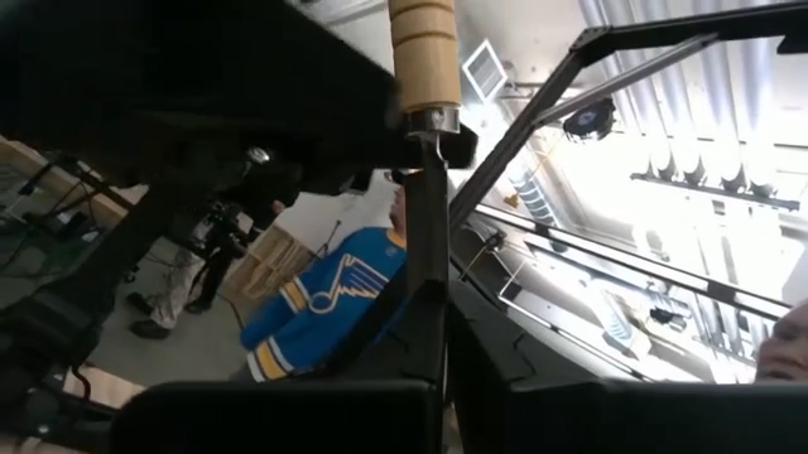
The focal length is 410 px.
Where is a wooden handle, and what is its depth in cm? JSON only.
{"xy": [433, 30], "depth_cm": 10.1}
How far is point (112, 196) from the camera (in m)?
1.705
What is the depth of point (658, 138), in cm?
239.9
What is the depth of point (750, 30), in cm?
57.4
